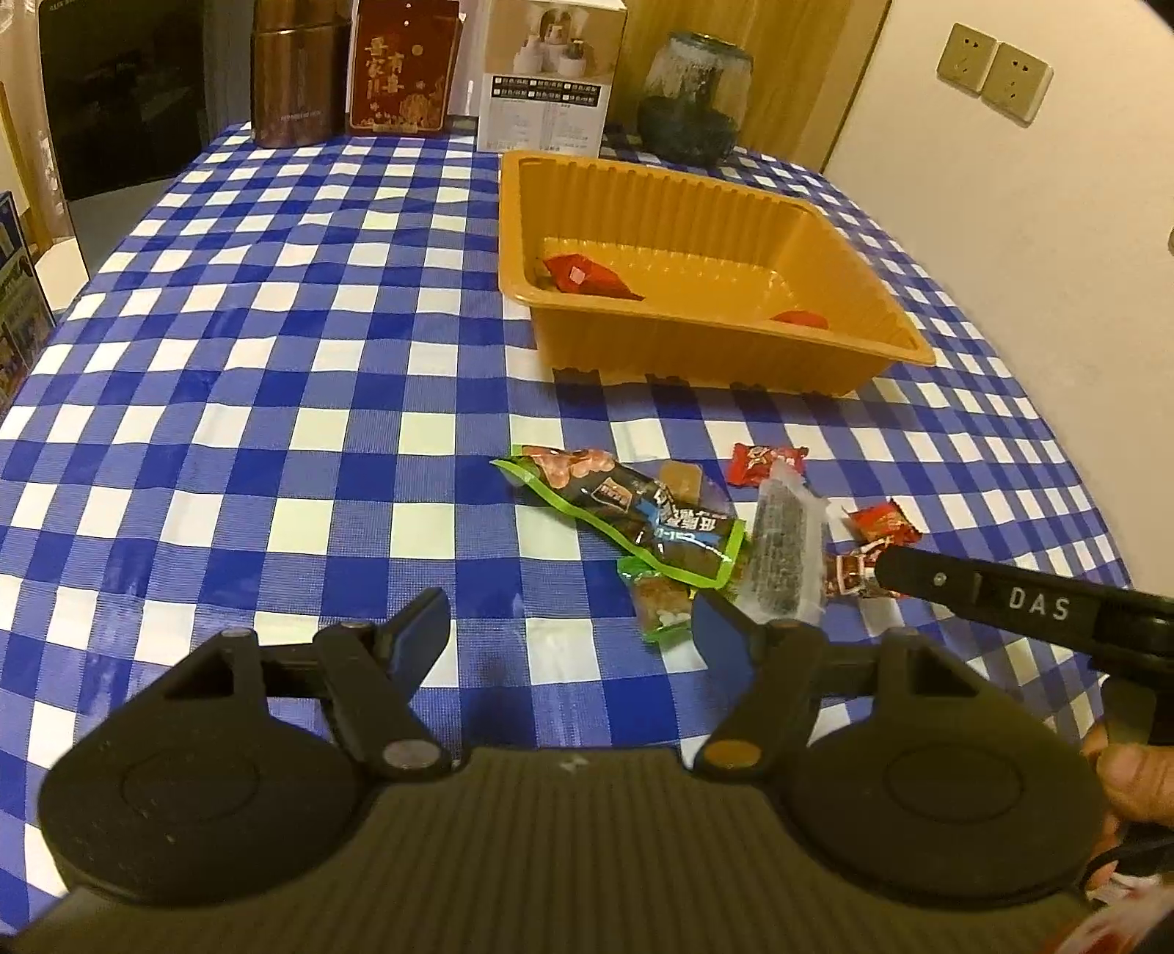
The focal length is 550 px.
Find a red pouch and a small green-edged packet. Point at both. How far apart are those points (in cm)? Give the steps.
Red pouch: pixel (577, 276), depth ~ 33.0 cm
Small green-edged packet: pixel (695, 544), depth ~ 21.6 cm
Difference in the image plane ~ 15.7 cm
Depth difference = 33.0 - 21.6 = 11.4 cm
Total distance = sqrt(difference in the image plane**2 + depth difference**2) = sqrt(15.7**2 + 11.4**2) = 19.4 cm
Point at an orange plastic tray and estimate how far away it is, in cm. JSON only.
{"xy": [715, 256], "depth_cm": 42.5}
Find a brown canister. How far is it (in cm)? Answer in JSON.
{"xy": [299, 37], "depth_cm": 36.8}
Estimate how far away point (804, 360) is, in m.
0.301
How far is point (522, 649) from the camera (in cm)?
20.3
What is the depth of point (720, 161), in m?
0.578
